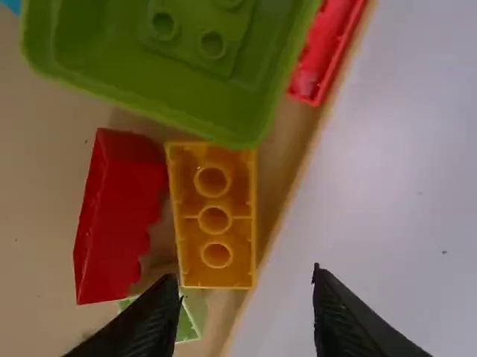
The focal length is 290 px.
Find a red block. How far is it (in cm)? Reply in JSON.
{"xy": [115, 216], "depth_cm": 10.9}
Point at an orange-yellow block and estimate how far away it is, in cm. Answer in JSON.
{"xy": [215, 256], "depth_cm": 12.2}
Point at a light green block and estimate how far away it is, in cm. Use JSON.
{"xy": [192, 316], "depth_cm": 13.1}
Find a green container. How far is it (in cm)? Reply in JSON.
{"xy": [172, 82], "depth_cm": 8.6}
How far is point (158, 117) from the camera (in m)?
0.077
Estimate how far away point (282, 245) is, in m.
0.147
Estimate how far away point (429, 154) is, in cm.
12.7
